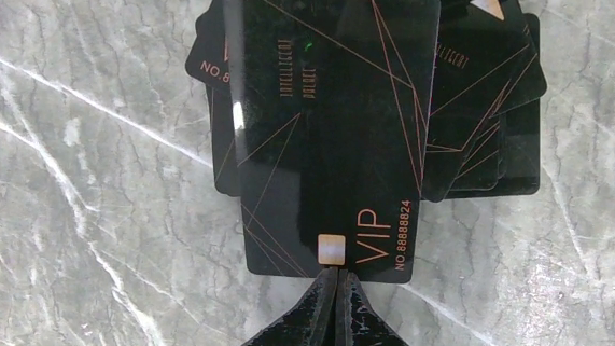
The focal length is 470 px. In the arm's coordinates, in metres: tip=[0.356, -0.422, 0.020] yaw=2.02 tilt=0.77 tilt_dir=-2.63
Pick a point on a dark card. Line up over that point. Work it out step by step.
Dark card: pixel (332, 49)
Spot straight below the gripper: (340, 278)
Error right in the picture ≈ 0.001 m
Error up in the picture ≈ 0.065 m
Picture right, in the arm's axes = (cos(yaw), sin(yaw)) = (cos(2.02), sin(2.02)) = (-0.434, 0.901)
Picture up, in the arm's axes = (-sin(yaw), cos(yaw)) = (-0.901, -0.434)
Move = error right × picture right + error up × picture up = 0.001 × (-0.434, 0.901) + 0.065 × (-0.901, -0.434) = (-0.059, -0.027) m
New position = tip + move = (0.356, -0.422) + (-0.059, -0.027) = (0.297, -0.449) m
Length of the move = √((-0.059)² + (-0.027)²) = 0.065 m
Lined up before moving (within 0.02 m)? 0.065 ≥ 0.02, so no
